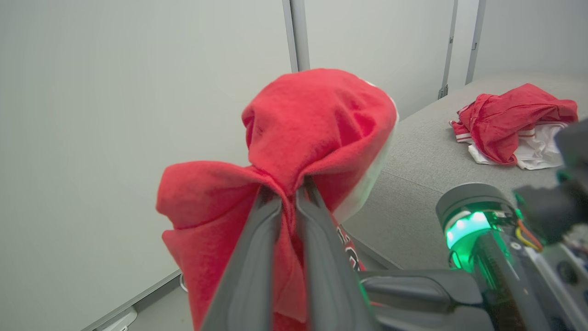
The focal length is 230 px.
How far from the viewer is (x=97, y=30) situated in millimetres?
402

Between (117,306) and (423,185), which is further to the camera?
(117,306)

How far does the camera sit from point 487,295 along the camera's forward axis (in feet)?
0.310

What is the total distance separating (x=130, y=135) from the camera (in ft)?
1.599

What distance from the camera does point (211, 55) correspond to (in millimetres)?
542

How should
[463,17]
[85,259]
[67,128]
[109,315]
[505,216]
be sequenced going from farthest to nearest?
[463,17]
[109,315]
[85,259]
[67,128]
[505,216]

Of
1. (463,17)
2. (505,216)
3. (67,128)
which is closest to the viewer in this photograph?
(505,216)

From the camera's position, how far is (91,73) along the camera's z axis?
0.415 metres

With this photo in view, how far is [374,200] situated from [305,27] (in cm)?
54.5

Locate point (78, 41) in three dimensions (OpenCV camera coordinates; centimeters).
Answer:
(-39.9, -21.7, 38.9)

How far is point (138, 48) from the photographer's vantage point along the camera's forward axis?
0.450 m

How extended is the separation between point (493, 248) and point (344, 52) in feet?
2.726

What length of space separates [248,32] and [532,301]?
667mm

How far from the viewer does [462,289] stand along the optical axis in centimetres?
8.8

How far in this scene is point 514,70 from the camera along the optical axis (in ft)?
3.629

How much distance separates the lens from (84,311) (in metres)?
0.526

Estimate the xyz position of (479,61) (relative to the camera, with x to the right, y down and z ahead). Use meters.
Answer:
(1.055, -0.551, 1.238)

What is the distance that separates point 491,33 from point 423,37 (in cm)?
39.9

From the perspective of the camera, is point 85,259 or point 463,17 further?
point 463,17

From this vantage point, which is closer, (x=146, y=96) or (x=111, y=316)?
(x=146, y=96)

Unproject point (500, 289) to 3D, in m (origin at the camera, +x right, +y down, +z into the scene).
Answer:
(0.086, 0.055, 0.088)

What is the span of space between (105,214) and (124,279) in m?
0.203

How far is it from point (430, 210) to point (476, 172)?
0.108 m
